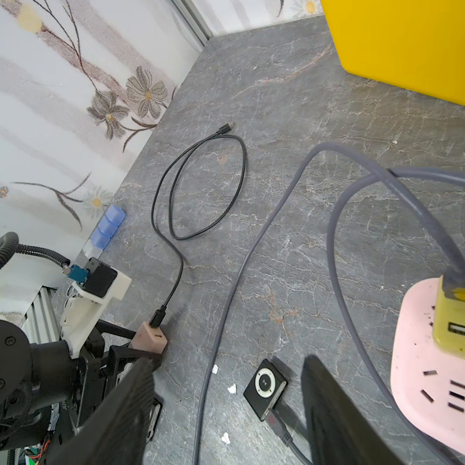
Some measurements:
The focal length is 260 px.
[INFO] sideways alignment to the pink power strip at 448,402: Right by 14.0 centimetres.
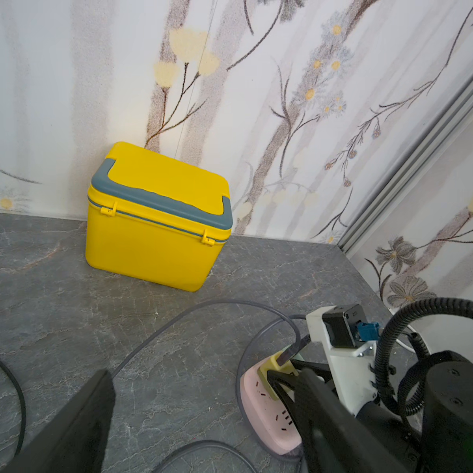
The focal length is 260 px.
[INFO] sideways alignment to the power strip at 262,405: Right by 7.9 centimetres.
